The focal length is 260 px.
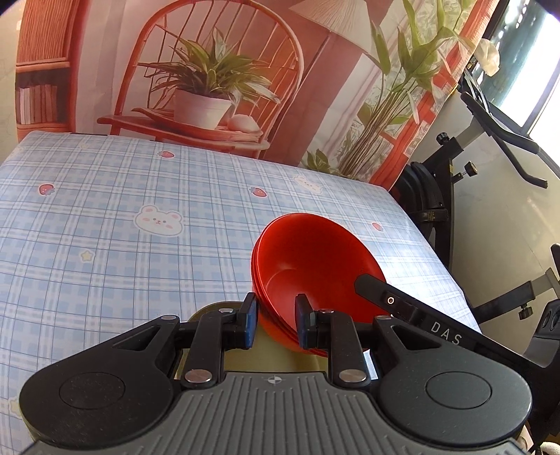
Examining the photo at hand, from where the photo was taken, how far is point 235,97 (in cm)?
57.0

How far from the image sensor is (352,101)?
2.129 feet

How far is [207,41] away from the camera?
440mm

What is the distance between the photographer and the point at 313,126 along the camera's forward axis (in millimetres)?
697

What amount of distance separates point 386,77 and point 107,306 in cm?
81.0

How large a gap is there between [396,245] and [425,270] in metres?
0.09

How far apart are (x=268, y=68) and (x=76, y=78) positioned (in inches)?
18.37

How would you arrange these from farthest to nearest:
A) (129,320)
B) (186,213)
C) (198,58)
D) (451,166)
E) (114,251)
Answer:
1. (451,166)
2. (198,58)
3. (186,213)
4. (114,251)
5. (129,320)

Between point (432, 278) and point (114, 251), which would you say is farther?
point (432, 278)

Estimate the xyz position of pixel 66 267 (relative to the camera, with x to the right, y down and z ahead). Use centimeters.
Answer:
(-23.4, 3.5, 22.3)

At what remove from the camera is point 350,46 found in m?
0.51

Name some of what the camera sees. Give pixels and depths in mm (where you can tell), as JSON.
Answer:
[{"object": "black exercise bike", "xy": [444, 198], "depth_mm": 822}, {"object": "pale yellow-green plate", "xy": [252, 354]}, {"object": "blue plaid tablecloth", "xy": [122, 228], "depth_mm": 294}]

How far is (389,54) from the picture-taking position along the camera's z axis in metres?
0.54

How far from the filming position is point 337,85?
0.60 metres

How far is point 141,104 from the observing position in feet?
1.68

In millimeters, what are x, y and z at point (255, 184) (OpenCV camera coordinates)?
(-36, -95, 476)

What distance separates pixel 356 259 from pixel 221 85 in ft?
1.75

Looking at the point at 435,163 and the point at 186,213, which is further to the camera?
the point at 435,163
